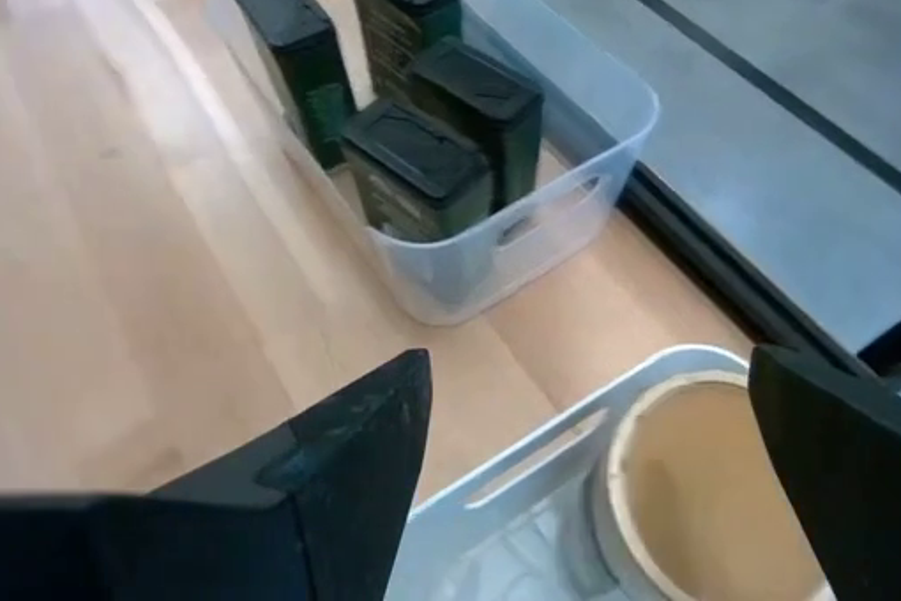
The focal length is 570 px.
What is the fingertip distance to the round tan-topped jar seen at <718, 478>? Tell me briefly. Measured from the fingertips, the round tan-topped jar seen at <718, 478> is 5.7 centimetres away.
